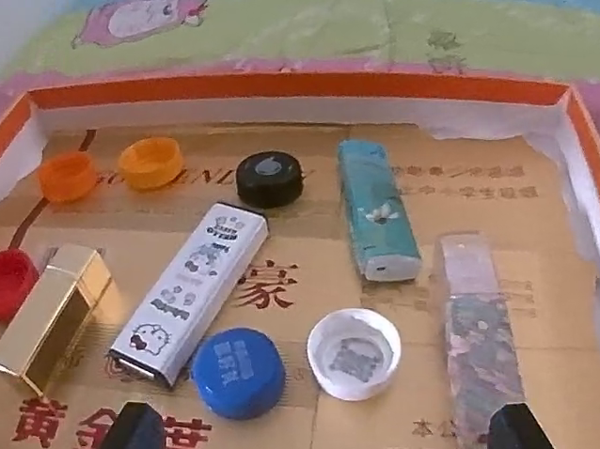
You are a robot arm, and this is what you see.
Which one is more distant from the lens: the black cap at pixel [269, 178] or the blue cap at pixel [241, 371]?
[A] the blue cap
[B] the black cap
[B]
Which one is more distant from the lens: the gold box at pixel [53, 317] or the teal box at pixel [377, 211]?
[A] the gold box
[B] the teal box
[B]
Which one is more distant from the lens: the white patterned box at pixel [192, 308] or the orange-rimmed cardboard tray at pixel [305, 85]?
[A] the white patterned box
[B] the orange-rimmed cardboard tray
[B]
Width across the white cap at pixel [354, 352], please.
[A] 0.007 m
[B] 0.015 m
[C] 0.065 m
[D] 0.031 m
[D]
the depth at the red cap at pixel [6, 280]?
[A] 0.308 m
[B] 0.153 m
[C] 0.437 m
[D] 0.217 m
[D]
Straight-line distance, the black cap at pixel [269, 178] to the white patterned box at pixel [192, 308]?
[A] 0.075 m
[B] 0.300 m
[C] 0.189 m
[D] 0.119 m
[A]
